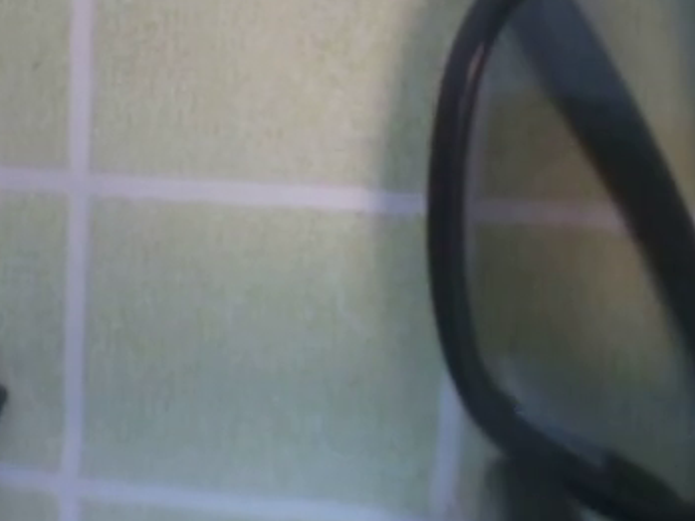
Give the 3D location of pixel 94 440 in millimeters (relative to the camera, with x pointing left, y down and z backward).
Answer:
(33, 23, -154)

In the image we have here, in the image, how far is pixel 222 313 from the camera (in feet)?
0.490

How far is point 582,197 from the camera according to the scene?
140mm

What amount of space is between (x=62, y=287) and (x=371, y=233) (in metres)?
0.040

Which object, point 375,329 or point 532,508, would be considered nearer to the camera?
point 532,508

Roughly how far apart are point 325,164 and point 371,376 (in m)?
0.026

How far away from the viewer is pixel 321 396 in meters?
0.149

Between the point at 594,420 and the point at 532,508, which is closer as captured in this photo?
the point at 532,508

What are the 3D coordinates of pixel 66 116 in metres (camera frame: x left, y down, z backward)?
(0.035, -0.018, -0.150)

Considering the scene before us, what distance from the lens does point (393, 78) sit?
143 millimetres

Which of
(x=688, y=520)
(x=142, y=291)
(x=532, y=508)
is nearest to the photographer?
(x=532, y=508)

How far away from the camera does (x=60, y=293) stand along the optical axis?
152 mm

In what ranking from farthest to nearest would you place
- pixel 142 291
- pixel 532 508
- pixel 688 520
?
pixel 142 291, pixel 688 520, pixel 532 508

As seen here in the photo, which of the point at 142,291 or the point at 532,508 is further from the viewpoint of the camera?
the point at 142,291

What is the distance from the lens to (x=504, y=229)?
0.141 metres

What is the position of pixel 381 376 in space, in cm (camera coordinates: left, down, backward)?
(-0.4, 1.4, -14.7)

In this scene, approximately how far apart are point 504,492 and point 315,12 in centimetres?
6.4

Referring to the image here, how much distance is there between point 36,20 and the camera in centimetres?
14.9

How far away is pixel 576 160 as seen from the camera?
139 mm

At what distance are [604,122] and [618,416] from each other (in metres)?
0.034

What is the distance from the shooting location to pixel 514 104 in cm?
13.9

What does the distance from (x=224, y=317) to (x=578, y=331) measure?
0.043 meters
